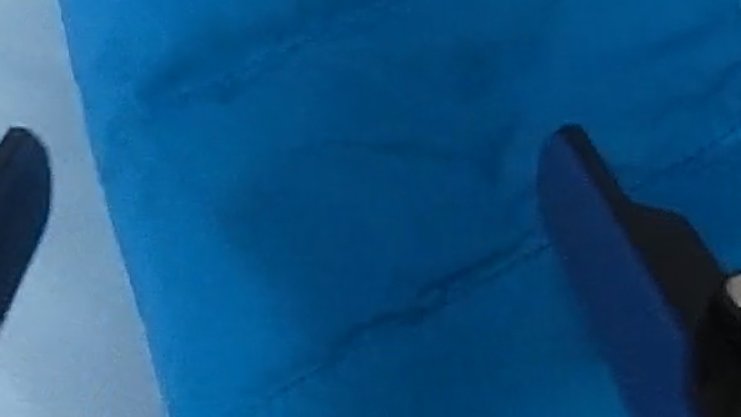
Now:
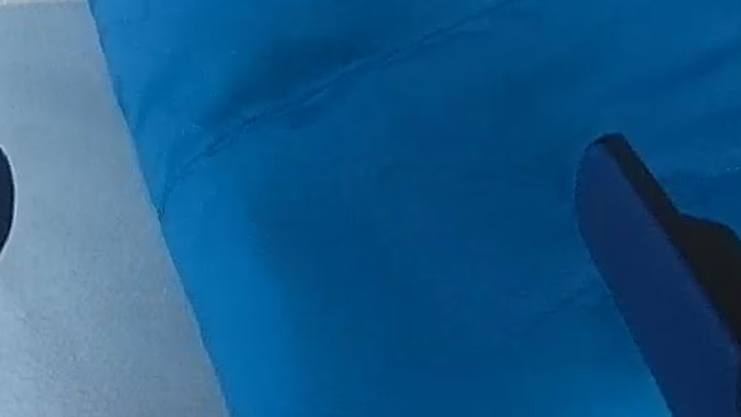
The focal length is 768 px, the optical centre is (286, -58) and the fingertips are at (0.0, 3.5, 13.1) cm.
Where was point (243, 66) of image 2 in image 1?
[183, 42]
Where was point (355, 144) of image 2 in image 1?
[280, 115]
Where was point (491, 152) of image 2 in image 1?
[418, 129]
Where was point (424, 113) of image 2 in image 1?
[352, 88]
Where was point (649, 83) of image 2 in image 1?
[594, 66]
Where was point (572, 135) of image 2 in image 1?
[513, 117]
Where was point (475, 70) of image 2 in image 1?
[408, 49]
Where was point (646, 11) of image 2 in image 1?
out of view
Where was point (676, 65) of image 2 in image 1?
[625, 49]
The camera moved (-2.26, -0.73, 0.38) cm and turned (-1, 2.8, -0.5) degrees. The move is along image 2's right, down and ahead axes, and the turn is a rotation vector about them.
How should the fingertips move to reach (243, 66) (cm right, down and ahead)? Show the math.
In image 1: (183, 42)
Lens distortion: small
Without the rotation = (183, 42) rotated by (1, -2.8, 0.5) degrees = (144, 28)
Parallax in x = 144 − 243 = -99 px
Pixels from centre = 144 − 286 = -142 px
Depth = (focal length × move right − pixels from centre × move ahead) ÷ parallax = (768 × (-2.26) − (-142) × 0.38) ÷ (-99) = (-1735.68 − (-53.96)) ÷ (-99) = -1681.72 ÷ (-99) = 17.0 cm
Right of the camera = (x − centre x) × depth ÷ focal length = (243 − 286) × 17.0 ÷ 768 = -1.0 cm
Down from the camera = (y − centre y) × depth ÷ focal length = (66 − (-58)) × 17.0 ÷ 768 = 2.7 cm
From the fingertips = (right, down, depth) − fingertips = (-1.0, 2.7, 17.0) − (0.0, 3.5, 13.1) = (-1.0, -0.8, 3.9) cm
Between the fingers? no
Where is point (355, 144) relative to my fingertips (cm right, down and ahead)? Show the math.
In image 1: (280, 115)
Lens distortion: small
Without the rotation = (280, 115) rotated by (1, -2.8, 0.5) degrees = (241, 101)
Parallax in x = 241 − 355 = -114 px
Pixels from centre = 241 − 286 = -45 px
Depth = (focal length × move right − pixels from centre × move ahead) ÷ parallax = (768 × (-2.26) − (-45) × 0.38) ÷ (-114) = (-1735.68 − (-17.1)) ÷ (-114) = -1718.58 ÷ (-114) = 15.1 cm
Right of the camera = (x − centre x) × depth ÷ focal length = (355 − 286) × 15.1 ÷ 768 = 1.4 cm
Down from the camera = (y − centre y) × depth ÷ focal length = (144 − (-58)) × 15.1 ÷ 768 = 4.0 cm
From the fingertips = (right, down, depth) − fingertips = (1.4, 4.0, 15.1) − (0.0, 3.5, 13.1) = (1.4, 0.5, 2.0) cm
Between the fingers? no
